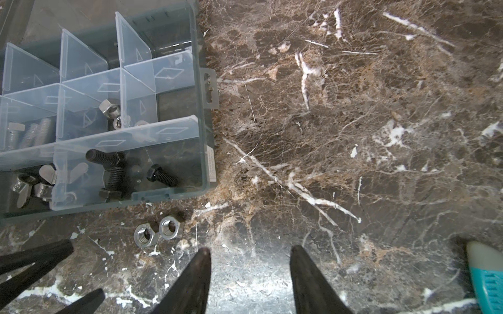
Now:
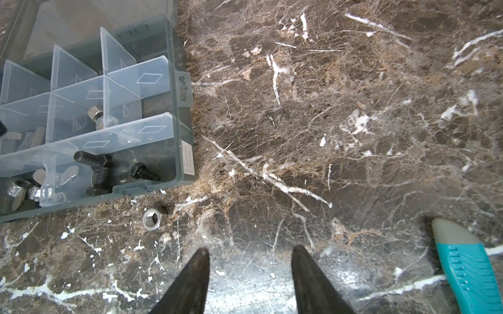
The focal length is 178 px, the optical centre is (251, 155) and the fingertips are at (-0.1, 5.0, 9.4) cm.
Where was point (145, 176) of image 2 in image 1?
[161, 179]
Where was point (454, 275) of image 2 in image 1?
[488, 301]
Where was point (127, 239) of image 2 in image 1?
[141, 243]
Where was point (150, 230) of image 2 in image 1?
[168, 239]
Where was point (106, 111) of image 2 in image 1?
[123, 109]
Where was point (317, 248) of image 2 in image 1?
[343, 264]
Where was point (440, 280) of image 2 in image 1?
[470, 303]
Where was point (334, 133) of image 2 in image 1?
[366, 144]
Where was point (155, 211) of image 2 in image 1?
[172, 219]
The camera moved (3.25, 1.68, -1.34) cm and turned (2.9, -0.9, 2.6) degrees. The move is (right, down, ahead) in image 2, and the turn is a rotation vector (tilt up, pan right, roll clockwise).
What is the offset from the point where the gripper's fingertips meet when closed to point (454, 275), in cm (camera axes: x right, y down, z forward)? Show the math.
Same point in image 1: (488, 301)
Lens distortion: small
With the camera's turn undone = (488, 301) rotated by (-2.9, 0.9, -2.6) degrees = (514, 308)
Shift in x = 514 - 454 = 60 px
Pixels from centre = 514 - 251 = 263 px
Depth = (focal length · move right - pixels from centre · move ahead) / shift = (178 · 3.25 - 263 · (-1.34)) / 60 = (578.5 - (-352.42)) / 60 = 930.92 / 60 = 15.5 cm
Right of the camera ≈ 17.8 cm
Down from the camera ≈ 9.9 cm
Offset = (right, down, depth) - fingertips = (17.8, 9.9, 15.5) - (-0.1, 5.0, 9.4) = (17.9, 4.9, 6.1) cm
Between the fingers? no
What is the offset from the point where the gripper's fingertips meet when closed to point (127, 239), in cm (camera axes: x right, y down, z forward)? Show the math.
Same point in image 1: (141, 243)
Lens distortion: small
With the camera's turn undone = (141, 243) rotated by (-2.9, 0.9, -2.6) degrees = (146, 259)
Shift in y = 259 - 239 = 20 px
Pixels from centre = 259 - 155 = 104 px
Depth = (focal length · move down - pixels from centre · move ahead) / shift = (178 · 1.68 - 104 · (-1.34)) / 20 = (299.04 - (-139.36)) / 20 = 438.4 / 20 = 21.9 cm
Right of the camera ≈ -15.4 cm
Down from the camera ≈ 9.7 cm
Offset = (right, down, depth) - fingertips = (-15.4, 9.7, 21.9) - (-0.1, 5.0, 9.4) = (-15.3, 4.7, 12.5) cm
Between the fingers? no
